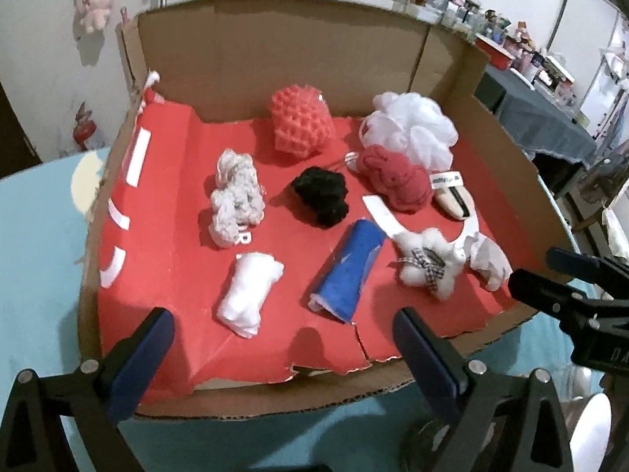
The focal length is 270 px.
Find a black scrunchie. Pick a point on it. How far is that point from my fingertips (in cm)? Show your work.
Where the fingertips would meet: pixel (282, 303), depth ≈ 13.1 cm
Black scrunchie: pixel (321, 196), depth ≈ 18.0 cm
Ahead = object depth − fingertip depth = 18.0 − 13.1 = 4.9 cm
Right of the fingertips ≈ 2.6 cm
Down from the fingertips ≈ -6.0 cm
Straight-line distance = √(ahead² + right² + down²) = √(4.9² + 2.6² + (-6.0)²) = 8.2 cm
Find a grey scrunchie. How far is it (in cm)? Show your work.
Position in the image: (235, 196)
Edges: (237, 152), (238, 242)
Span in pixels = √((238 − 237)² + (242 − 152)²) = 90 px
True span ≈ 6.2 cm
Distance = focal length × true span ÷ span in pixels = 270 × 6.2 ÷ 90 = 18.6 cm
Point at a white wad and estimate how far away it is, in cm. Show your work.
Position in the image: (248, 293)
Edges: (232, 330), (264, 253)
Span in pixels = √((264 − 232)² + (330 − 253)²) = 83 px
True span ≈ 5.0 cm
Distance = focal length × true span ÷ span in pixels = 270 × 5.0 ÷ 83 = 16.3 cm
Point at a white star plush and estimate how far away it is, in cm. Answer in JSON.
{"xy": [425, 262], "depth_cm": 17.7}
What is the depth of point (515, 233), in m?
0.20
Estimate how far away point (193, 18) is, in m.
0.16
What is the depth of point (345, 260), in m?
0.17
